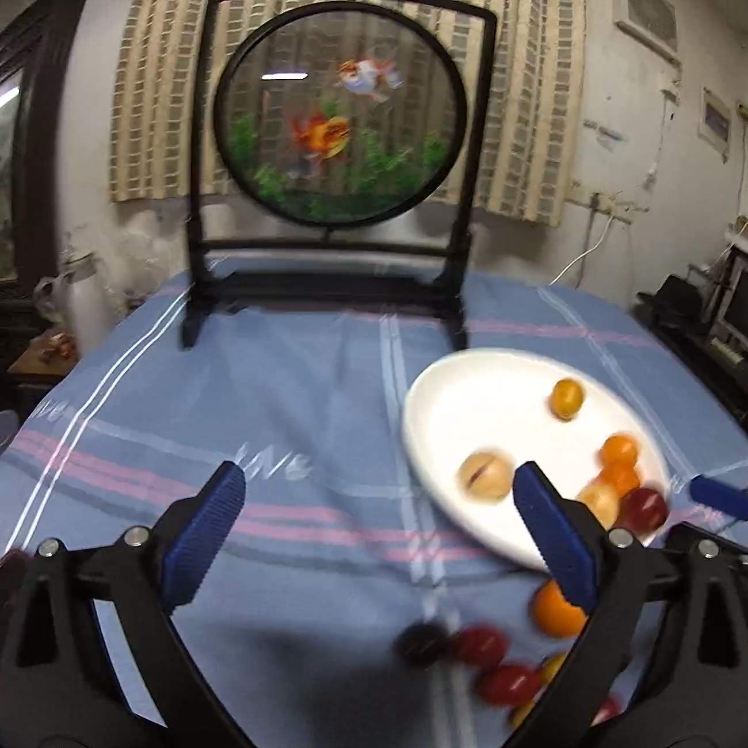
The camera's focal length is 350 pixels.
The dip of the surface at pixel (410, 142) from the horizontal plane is 89 degrees.
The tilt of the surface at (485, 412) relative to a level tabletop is 4 degrees.
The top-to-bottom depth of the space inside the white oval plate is 3.0 centimetres.
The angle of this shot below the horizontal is 36 degrees.
